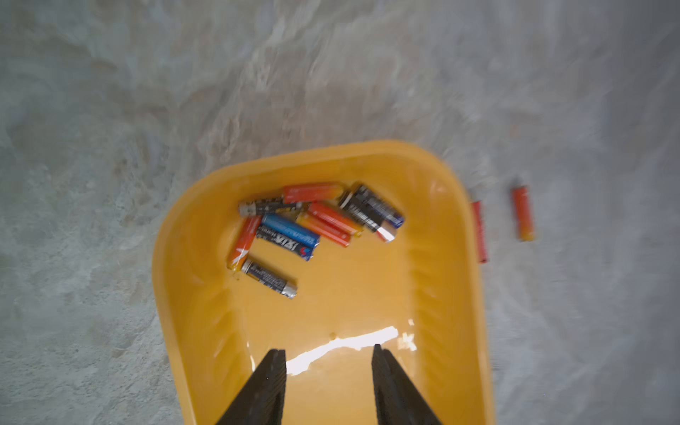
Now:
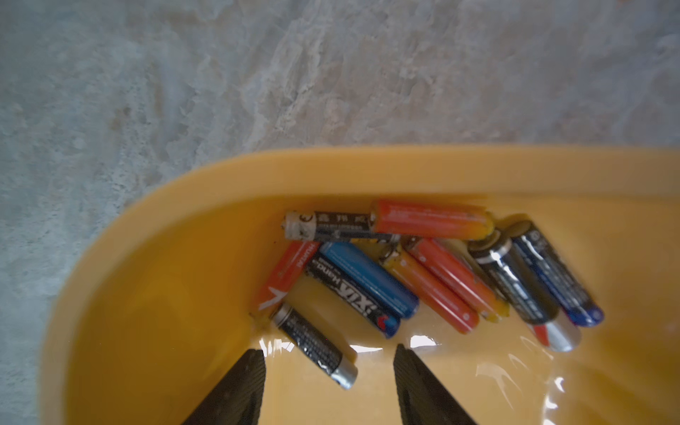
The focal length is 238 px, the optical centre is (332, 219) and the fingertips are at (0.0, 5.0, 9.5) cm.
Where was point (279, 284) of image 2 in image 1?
[242, 246]
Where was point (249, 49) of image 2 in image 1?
[199, 122]
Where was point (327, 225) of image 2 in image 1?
[261, 204]
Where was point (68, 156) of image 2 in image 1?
[83, 193]
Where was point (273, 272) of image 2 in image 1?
[238, 239]
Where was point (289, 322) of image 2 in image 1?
[252, 267]
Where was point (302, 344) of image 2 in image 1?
[261, 278]
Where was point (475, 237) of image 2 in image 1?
[336, 195]
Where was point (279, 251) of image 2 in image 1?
[239, 226]
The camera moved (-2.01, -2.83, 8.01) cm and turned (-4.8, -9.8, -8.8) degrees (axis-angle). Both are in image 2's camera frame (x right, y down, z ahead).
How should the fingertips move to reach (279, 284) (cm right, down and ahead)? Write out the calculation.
Match in image 1: (242, 246)
Lens distortion: small
Without the rotation = (242, 246) rotated by (4.8, 9.8, 8.8) degrees = (285, 215)
Shift in y = 215 - 284 = -69 px
Pixels from centre = 215 - 219 = -4 px
Depth = (focal length * move down - pixels from centre * move ahead) / shift = (238 * (-2.83) - (-4) * 8.01) / (-69) = (-673.54 - (-32.04)) / (-69) = -641.5 / (-69) = 9.3 cm
Right of the camera = (x - centre x) * depth / focal length = (279 - 332) * 9.3 / 238 = -2.1 cm
Down from the camera = (y - centre y) * depth / focal length = (284 - 219) * 9.3 / 238 = 2.5 cm
From the fingertips = (right, down, depth) - fingertips = (-2.1, 2.5, 9.3) - (0.0, 5.0, 9.5) = (-2.1, -2.5, -0.2) cm
If I closed now, would that point be between the fingertips? no
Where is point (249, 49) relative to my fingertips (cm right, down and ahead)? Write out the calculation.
Match in image 1: (199, 122)
Lens distortion: small
Without the rotation = (199, 122) rotated by (4.8, 9.8, 8.8) degrees = (261, 90)
Shift in y = 90 - 49 = 41 px
Pixels from centre = 90 - 219 = -129 px
Depth = (focal length * move down - pixels from centre * move ahead) / shift = (238 * (-2.83) - (-129) * 8.01) / 41 = (-673.54 - (-1033.29)) / 41 = 359.75 / 41 = 8.8 cm
Right of the camera: about -3.0 cm
Down from the camera: about -5.9 cm
From the fingertips = (right, down, depth) - fingertips = (-3.0, -5.9, 8.8) - (0.0, 5.0, 9.5) = (-3.0, -10.9, -0.7) cm
If I closed now, would that point be between the fingertips? no
